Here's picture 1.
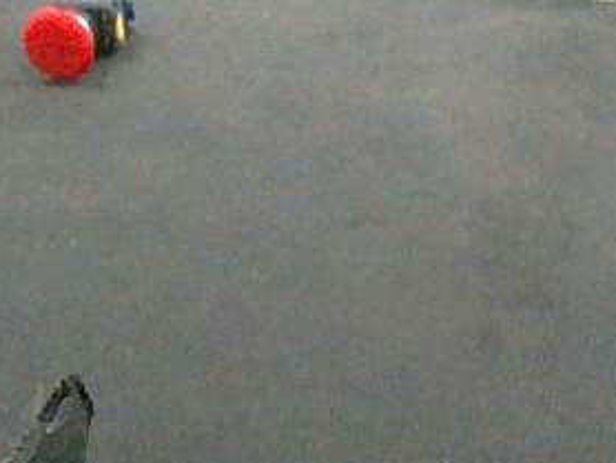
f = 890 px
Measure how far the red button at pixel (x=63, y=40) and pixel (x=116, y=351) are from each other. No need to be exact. 24 centimeters
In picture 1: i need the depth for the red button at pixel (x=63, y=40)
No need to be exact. 50 centimeters
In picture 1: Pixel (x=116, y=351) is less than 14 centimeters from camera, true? no
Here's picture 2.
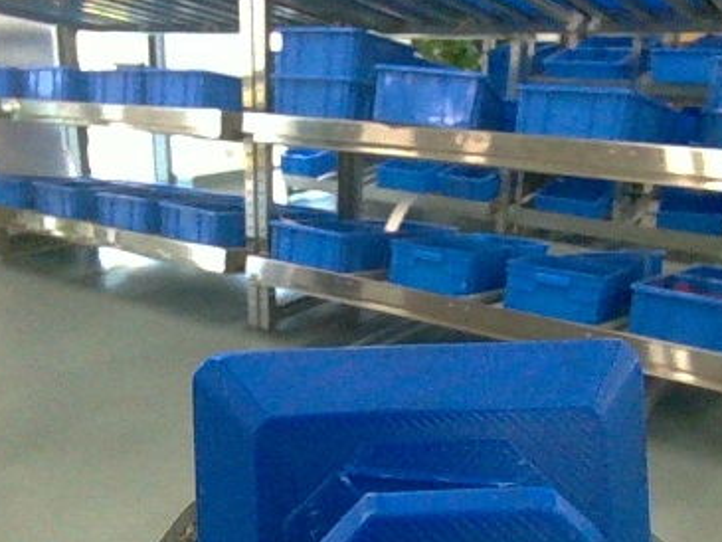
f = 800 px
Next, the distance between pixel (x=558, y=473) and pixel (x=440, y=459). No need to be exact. 1 centimeter
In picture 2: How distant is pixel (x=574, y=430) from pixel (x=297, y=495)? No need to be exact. 3 centimeters
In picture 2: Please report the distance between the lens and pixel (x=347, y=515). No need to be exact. 7 centimeters
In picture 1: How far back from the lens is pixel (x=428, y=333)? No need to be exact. 32 centimeters
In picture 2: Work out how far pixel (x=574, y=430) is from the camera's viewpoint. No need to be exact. 7 centimeters
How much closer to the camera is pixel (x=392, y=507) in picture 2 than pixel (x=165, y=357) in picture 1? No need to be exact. 25 centimeters
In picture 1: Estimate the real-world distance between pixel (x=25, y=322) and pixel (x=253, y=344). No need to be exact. 9 centimeters
